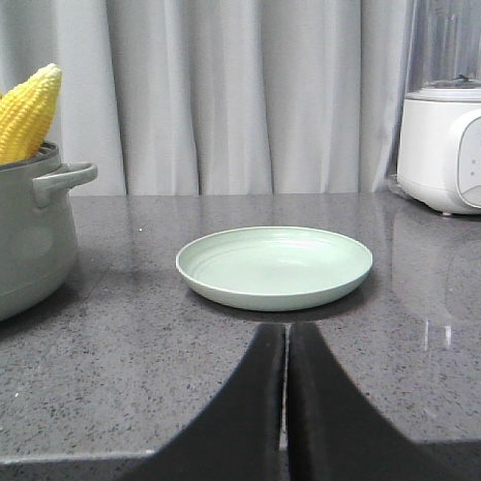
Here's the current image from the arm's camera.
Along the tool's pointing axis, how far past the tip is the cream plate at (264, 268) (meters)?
0.38 m

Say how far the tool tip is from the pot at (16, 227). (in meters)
0.35 m

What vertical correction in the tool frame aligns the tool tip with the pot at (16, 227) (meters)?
0.07 m down

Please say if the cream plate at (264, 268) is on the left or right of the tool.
Left

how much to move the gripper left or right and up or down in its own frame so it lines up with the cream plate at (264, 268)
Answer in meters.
0.02 m to the left and 0.15 m down

